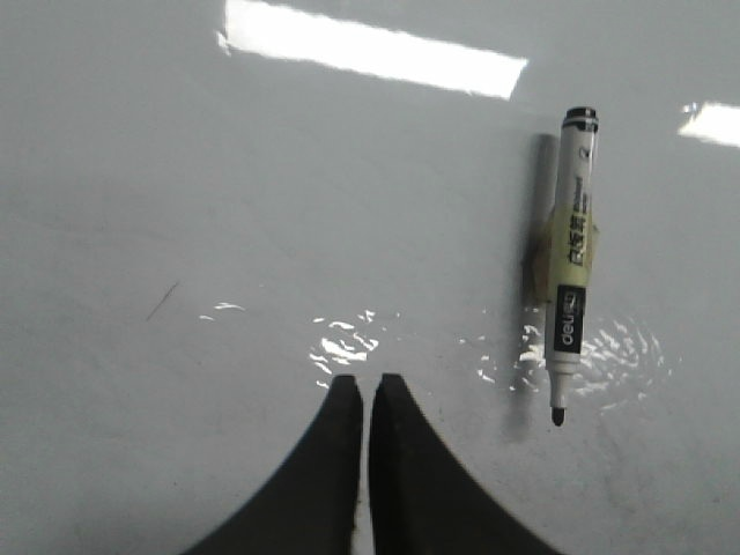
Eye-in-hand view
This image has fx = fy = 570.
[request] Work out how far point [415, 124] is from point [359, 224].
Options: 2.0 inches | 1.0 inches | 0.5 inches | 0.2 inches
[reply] 2.0 inches
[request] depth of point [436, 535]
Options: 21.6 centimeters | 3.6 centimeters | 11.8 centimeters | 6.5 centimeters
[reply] 6.5 centimeters
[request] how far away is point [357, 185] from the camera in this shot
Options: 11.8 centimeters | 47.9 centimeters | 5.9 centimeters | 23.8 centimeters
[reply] 23.8 centimeters
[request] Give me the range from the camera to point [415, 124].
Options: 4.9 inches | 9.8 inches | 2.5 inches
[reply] 9.8 inches
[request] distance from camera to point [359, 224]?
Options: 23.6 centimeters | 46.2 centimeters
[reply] 23.6 centimeters
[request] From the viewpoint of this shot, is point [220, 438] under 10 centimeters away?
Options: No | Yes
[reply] No
